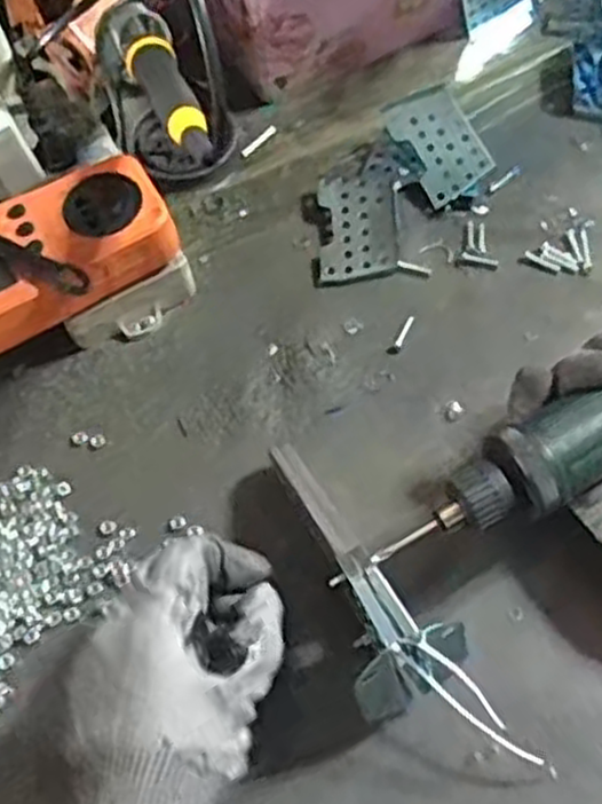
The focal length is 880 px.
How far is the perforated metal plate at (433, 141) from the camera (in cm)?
53.0
